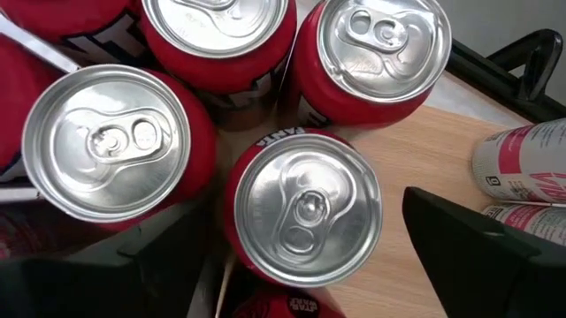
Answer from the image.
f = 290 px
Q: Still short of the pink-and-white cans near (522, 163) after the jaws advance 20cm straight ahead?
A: no
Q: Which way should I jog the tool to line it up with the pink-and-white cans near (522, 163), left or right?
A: right
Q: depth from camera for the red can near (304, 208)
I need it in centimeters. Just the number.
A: 10.0
